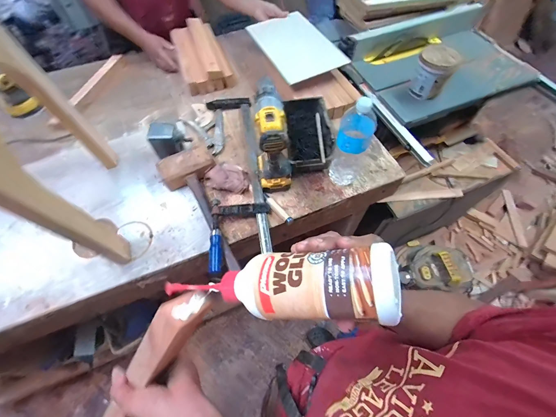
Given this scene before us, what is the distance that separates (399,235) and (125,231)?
1629 mm

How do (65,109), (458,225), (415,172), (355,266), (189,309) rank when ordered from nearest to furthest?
(355,266), (189,309), (65,109), (415,172), (458,225)

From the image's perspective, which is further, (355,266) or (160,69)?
(160,69)

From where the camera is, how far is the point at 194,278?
2.414ft

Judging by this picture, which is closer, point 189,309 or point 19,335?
point 189,309

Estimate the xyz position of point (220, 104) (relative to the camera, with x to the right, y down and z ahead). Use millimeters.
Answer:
(-201, -362, 895)

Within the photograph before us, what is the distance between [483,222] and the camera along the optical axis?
5.036 ft

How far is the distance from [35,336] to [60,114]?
0.697 meters

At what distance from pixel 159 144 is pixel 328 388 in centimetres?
68.2

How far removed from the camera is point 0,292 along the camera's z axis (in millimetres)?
610

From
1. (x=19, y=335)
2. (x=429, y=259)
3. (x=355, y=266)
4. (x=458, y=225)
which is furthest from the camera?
(x=458, y=225)

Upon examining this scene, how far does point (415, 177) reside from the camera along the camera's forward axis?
112.3 centimetres

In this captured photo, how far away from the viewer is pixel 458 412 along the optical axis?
0.701 ft

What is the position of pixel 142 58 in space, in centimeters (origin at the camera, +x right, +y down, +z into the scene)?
(-54.7, -60.4, 102.9)

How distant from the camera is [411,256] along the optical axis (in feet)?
3.704

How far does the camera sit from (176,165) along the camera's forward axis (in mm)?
703

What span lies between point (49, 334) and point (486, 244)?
2.087m

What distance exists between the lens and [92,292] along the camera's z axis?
589 millimetres

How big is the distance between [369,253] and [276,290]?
89 millimetres

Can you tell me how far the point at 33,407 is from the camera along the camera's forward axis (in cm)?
111.5

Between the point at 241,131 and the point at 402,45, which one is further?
the point at 402,45

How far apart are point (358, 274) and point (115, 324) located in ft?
3.526

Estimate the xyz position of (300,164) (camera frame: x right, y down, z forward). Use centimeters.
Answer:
(6.2, -11.9, 69.9)
